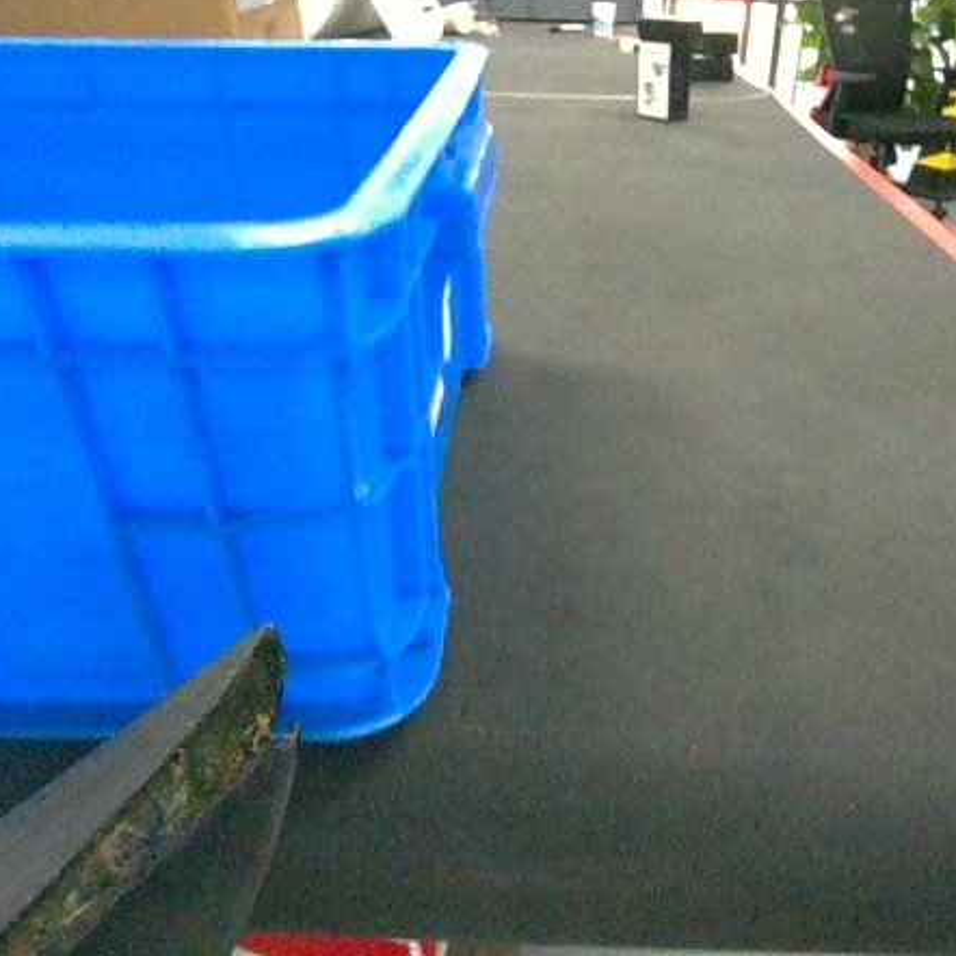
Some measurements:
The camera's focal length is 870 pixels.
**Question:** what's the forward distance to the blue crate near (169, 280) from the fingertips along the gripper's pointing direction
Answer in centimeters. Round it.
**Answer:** 10 cm.

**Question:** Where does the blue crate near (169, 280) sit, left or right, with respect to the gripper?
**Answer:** Left for the blue crate near (169, 280).

